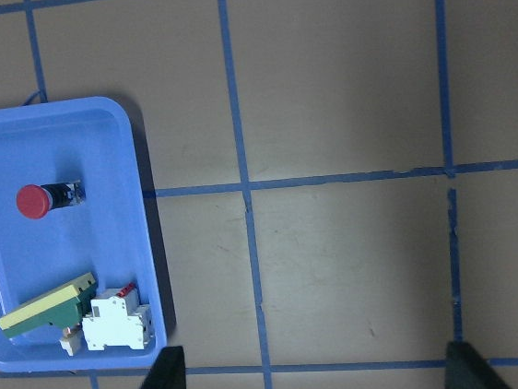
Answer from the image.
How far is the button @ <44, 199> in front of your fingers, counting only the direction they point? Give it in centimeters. 30.7 centimetres
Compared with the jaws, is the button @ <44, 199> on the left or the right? left
